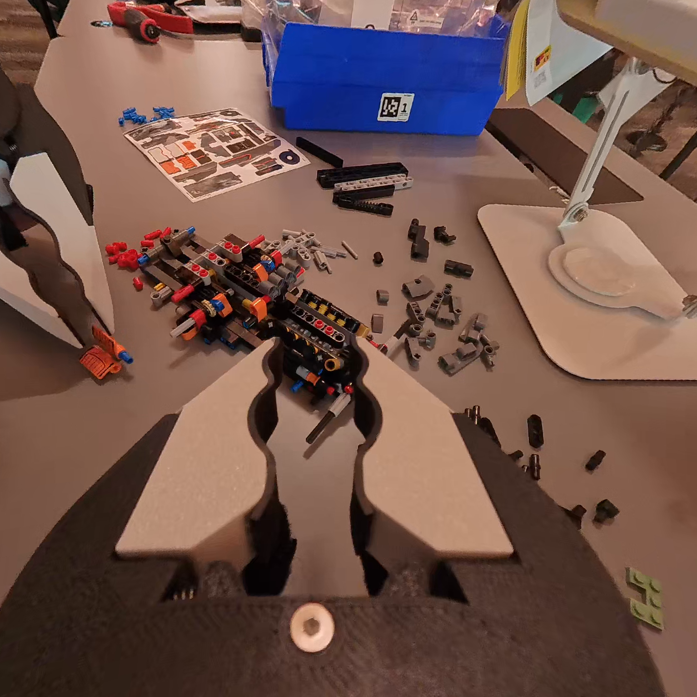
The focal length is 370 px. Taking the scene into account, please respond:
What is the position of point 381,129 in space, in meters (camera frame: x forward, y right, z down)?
(0.502, 0.037, -0.277)

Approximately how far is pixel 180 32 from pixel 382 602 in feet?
2.823

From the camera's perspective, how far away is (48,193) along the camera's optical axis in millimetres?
197

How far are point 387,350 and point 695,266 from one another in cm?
36.6

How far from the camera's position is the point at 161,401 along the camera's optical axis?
0.727ft

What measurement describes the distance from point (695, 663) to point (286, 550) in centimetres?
20.7

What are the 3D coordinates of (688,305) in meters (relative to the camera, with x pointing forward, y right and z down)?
(0.328, 0.271, -0.031)

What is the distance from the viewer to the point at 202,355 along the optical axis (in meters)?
0.249

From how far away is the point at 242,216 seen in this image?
13.96 inches

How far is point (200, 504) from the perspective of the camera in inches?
2.58

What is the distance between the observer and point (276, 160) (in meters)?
0.422

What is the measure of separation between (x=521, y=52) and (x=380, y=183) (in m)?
0.170

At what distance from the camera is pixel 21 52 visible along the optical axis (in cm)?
238.0

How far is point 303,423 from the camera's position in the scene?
9.04 inches

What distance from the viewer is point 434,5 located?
411 millimetres

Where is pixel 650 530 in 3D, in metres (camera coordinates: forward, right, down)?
(0.225, 0.175, 0.109)

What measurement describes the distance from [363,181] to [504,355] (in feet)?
0.792

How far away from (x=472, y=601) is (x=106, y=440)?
21.9 cm

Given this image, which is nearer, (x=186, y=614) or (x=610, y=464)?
(x=186, y=614)

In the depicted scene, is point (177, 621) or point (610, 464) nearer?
point (177, 621)
